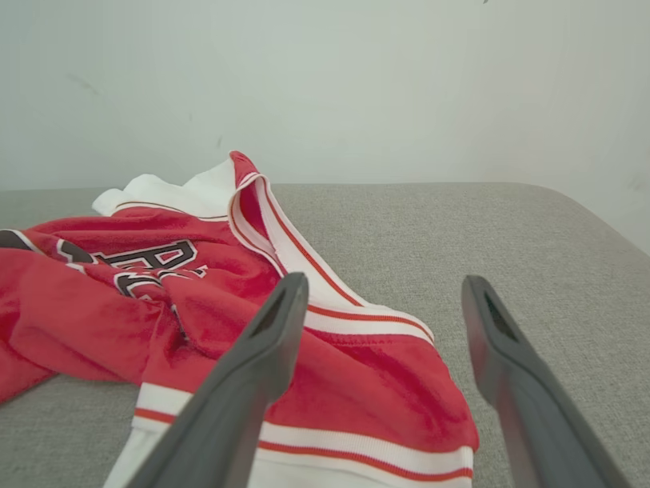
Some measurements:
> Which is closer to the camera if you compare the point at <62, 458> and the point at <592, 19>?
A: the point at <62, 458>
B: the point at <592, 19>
A
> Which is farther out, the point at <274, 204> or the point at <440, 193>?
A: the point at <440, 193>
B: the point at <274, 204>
A
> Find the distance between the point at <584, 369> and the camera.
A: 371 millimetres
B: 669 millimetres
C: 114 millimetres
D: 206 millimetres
D
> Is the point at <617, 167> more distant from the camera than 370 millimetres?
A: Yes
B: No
A
